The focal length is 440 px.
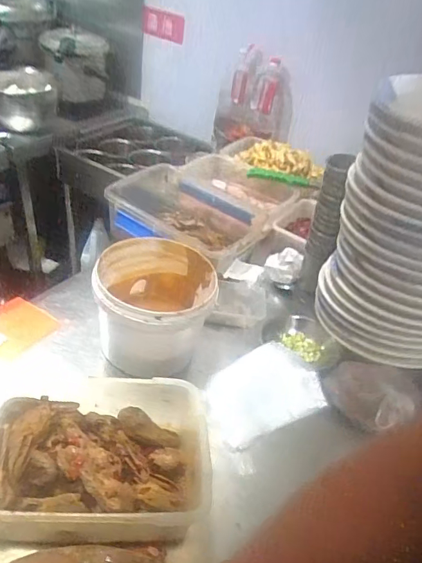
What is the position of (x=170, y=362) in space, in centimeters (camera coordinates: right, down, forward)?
(-7.7, 15.5, 80.7)

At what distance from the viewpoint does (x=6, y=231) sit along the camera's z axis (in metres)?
1.691

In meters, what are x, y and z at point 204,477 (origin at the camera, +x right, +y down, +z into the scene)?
(-0.007, 0.271, 0.569)

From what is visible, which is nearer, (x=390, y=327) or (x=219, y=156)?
(x=390, y=327)

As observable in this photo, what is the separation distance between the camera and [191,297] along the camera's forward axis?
95.0 centimetres

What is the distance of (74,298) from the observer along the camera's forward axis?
0.948 m

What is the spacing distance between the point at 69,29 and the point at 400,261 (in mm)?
1472

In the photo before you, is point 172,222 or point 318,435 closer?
point 318,435

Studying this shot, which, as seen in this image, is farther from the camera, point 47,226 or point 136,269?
point 47,226

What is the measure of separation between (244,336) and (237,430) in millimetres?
270

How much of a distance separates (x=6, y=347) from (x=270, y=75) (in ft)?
4.183

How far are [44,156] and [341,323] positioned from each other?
3.887 feet

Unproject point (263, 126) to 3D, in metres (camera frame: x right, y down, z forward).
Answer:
(0.169, -0.509, 1.803)

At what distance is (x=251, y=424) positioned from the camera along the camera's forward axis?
2.538 feet

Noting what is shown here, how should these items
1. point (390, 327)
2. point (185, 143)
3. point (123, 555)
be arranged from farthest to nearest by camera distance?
point (185, 143) > point (390, 327) > point (123, 555)

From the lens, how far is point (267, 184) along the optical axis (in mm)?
1354

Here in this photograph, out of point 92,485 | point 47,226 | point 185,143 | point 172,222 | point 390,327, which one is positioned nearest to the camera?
point 92,485

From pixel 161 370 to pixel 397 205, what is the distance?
0.462m

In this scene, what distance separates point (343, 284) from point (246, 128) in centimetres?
104.9

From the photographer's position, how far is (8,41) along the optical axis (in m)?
1.817

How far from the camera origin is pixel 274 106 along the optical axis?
1.750m

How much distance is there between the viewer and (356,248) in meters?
0.842

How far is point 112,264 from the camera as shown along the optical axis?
34.10 inches
